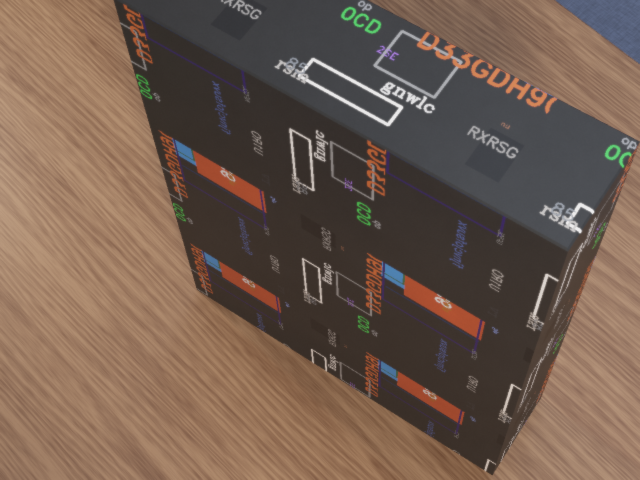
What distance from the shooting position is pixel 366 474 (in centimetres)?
65.9

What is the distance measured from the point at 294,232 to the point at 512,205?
15.0cm

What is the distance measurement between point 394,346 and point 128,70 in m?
0.301

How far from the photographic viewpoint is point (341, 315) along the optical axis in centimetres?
60.0

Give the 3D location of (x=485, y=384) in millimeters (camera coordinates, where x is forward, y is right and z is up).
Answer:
(558, 76, -67)

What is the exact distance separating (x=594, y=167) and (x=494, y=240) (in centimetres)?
4.4

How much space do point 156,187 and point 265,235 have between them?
188 millimetres

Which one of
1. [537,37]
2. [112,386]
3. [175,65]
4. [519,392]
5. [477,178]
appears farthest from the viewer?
[537,37]

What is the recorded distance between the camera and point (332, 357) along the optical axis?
0.660 m

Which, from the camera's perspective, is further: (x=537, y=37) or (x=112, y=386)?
(x=537, y=37)

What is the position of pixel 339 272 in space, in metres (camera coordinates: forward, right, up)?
(0.556, 0.009, -0.015)

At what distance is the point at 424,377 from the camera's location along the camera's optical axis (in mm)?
599

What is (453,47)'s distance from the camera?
455 millimetres

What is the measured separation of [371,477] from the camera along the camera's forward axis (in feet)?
2.160

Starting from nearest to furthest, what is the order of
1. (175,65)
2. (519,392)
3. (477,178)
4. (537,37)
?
(477,178) < (175,65) < (519,392) < (537,37)

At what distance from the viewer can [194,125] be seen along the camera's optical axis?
0.523 meters

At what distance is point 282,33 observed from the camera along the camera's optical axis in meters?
0.461

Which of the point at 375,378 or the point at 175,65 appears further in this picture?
the point at 375,378

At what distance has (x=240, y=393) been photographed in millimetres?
683

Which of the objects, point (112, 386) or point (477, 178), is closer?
point (477, 178)

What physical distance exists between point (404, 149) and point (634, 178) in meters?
0.343

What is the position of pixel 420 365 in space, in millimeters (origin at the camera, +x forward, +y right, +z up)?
(589, 49, -61)

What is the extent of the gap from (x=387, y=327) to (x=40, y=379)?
0.227 m
